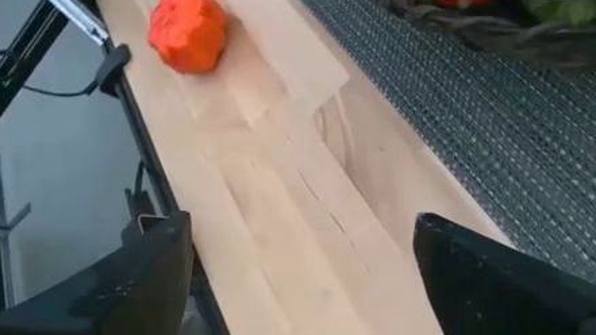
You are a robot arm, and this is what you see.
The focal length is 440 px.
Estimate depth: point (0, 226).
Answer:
227.7 cm.
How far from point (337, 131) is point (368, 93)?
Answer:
3.5 cm.
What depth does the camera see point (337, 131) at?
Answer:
32.8 cm.
